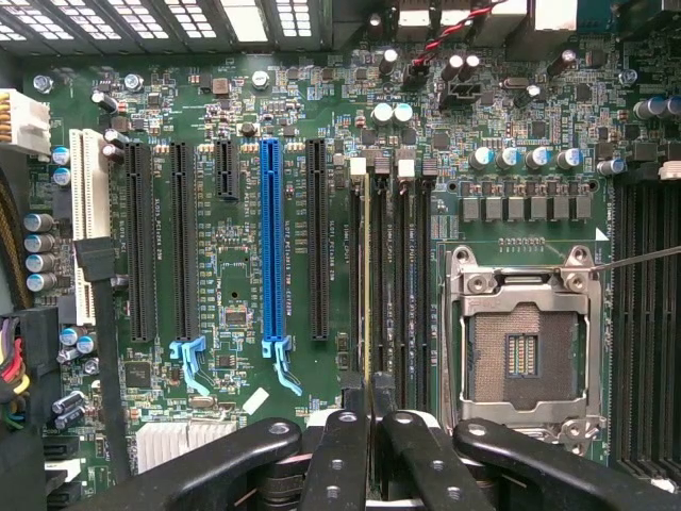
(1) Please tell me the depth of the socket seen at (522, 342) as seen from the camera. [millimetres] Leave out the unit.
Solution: 196
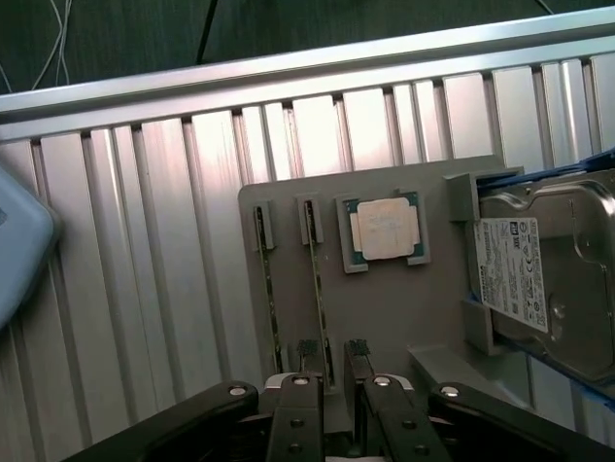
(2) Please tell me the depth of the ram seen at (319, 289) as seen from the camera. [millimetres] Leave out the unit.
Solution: 290
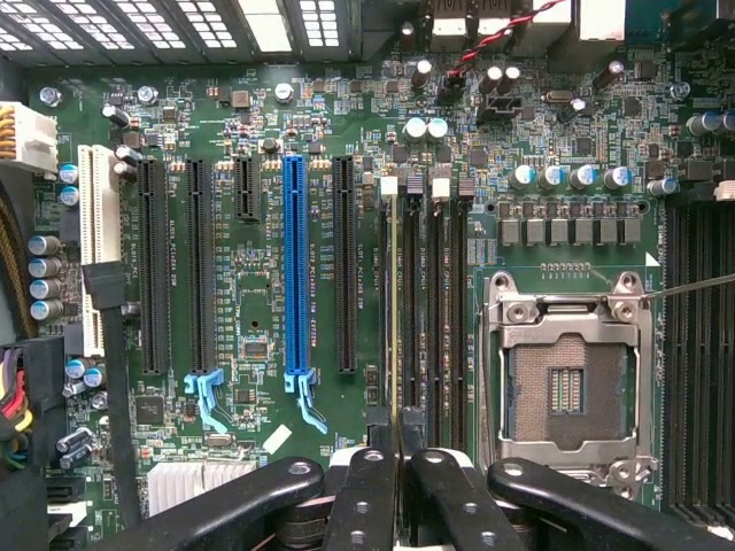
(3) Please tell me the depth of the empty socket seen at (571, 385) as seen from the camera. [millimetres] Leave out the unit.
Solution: 198
